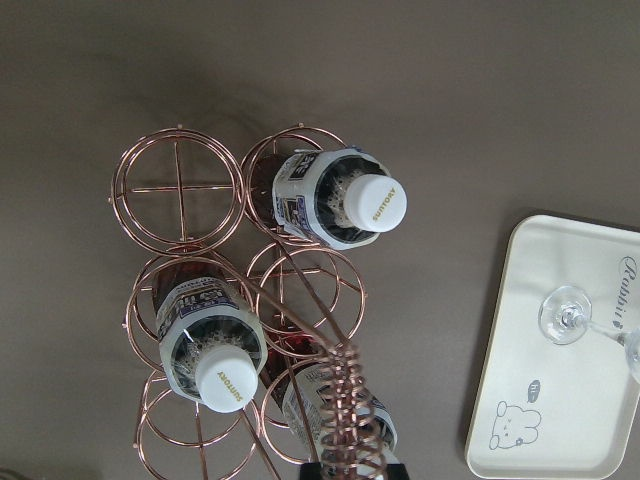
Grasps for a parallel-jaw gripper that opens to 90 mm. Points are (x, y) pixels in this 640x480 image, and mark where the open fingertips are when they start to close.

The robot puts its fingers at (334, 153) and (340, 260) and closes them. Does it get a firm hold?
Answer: No

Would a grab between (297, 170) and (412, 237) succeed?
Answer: Yes

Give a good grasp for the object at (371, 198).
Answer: [[352, 141], [356, 248]]

